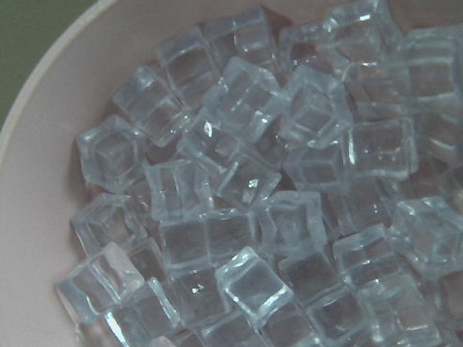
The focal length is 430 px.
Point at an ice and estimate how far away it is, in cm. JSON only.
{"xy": [111, 150], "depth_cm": 18.0}
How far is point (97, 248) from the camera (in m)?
0.18
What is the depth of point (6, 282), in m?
0.15
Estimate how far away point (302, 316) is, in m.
0.18
